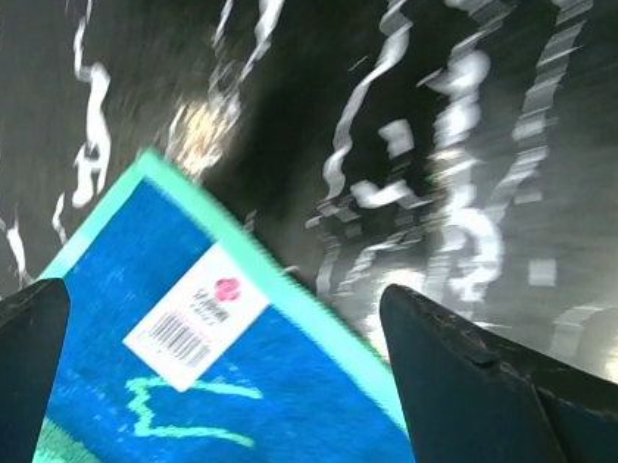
Can you estimate how wide the white barcode label actually is? Roughly is fine.
about 31 millimeters
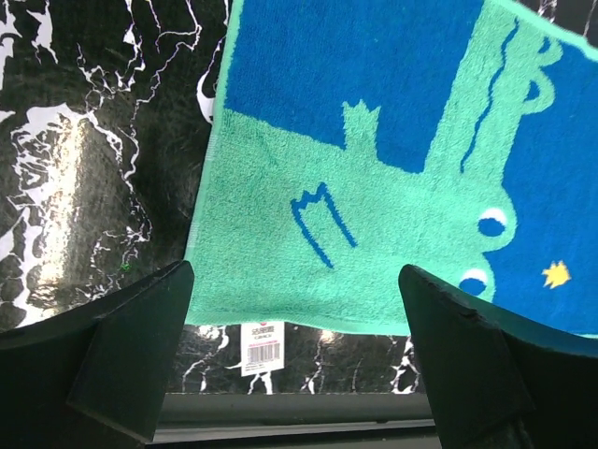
Can you estimate how wide the white label tag actually is? Roughly is fine.
about 31 millimeters
